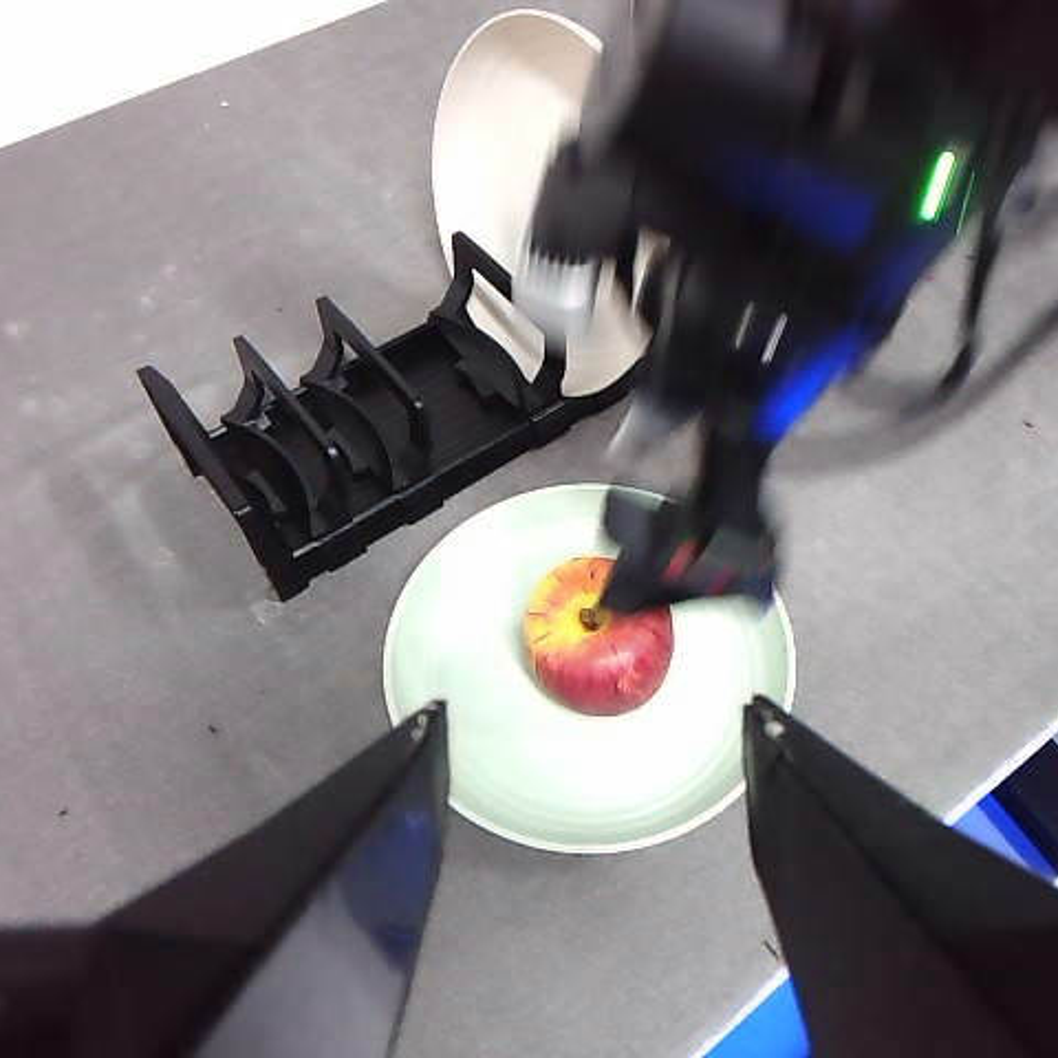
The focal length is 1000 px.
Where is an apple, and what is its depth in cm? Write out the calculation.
Position in the image: (598, 660)
Edges: (536, 589), (656, 690)
Span in the image = √((656 − 536)² + (690 − 589)²) = 157 px
Actual span ≈ 7.3 cm
Depth = focal length × actual span / span in the image = 1000 × 7.3 / 157 = 46.5 cm
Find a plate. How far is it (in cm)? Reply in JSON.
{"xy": [549, 776], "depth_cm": 47.4}
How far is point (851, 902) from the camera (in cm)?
9.3
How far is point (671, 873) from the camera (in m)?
0.455
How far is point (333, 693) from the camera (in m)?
0.505
